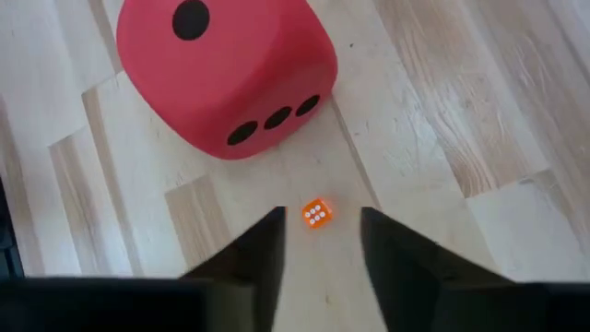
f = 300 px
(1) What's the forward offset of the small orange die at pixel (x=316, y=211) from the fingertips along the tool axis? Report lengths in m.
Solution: Estimated 0.061 meters.
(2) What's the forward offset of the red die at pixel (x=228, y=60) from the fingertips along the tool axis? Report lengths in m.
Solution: Estimated 0.026 meters.
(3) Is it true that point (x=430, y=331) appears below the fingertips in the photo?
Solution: Yes.
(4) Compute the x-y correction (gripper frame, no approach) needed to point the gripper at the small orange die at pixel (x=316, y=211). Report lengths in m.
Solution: Go 0.002 meters right and 0.031 meters down.
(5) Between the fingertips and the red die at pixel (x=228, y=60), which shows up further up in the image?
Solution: The red die at pixel (x=228, y=60) is further up in the image.
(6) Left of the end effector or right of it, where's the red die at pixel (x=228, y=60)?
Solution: Left for the red die at pixel (x=228, y=60).
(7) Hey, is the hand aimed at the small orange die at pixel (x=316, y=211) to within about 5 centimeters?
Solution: Yes.
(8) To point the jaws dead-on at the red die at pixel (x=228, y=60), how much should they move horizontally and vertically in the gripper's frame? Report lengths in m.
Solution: The gripper should go 0.036 meters left and 0.054 meters up.
